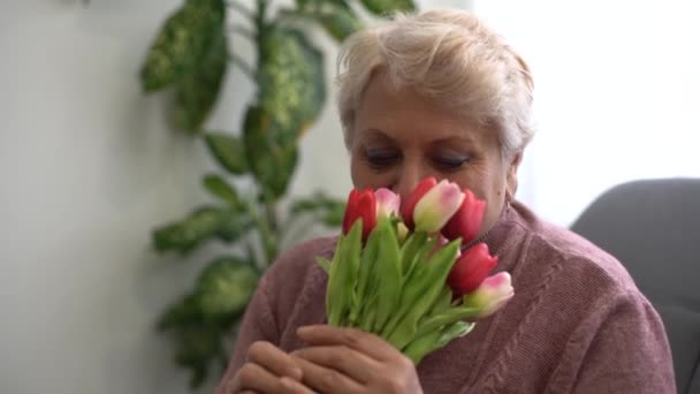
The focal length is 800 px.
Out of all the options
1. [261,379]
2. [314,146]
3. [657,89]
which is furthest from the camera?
[314,146]

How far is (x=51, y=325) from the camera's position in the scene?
7.10 feet

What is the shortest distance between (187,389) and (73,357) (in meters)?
0.39

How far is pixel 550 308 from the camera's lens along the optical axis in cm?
99

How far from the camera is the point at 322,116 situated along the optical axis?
260 cm

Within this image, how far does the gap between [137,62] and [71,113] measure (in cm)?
23

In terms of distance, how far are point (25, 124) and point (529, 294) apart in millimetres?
1505

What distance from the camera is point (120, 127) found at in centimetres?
221

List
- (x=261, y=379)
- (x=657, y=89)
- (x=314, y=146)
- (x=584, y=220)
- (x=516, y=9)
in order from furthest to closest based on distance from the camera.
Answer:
(x=314, y=146), (x=516, y=9), (x=657, y=89), (x=584, y=220), (x=261, y=379)

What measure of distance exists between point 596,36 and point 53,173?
56.3 inches

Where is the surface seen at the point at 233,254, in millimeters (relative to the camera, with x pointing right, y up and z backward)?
(-366, -179, -2510)

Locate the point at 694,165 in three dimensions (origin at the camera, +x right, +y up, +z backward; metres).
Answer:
(0.77, 0.07, -1.78)

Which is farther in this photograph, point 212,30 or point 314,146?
point 314,146

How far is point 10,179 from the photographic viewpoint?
2.04m

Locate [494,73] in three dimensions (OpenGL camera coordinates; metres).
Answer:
(0.17, 0.15, -0.95)

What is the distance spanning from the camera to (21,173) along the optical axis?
2.05 metres

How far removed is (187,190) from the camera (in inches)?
93.4

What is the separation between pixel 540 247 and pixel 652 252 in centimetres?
29

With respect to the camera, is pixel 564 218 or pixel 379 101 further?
pixel 564 218

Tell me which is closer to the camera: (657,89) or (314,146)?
(657,89)

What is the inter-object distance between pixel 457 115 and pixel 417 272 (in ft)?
0.88

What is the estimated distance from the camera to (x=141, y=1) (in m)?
2.22

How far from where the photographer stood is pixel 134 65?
7.25ft
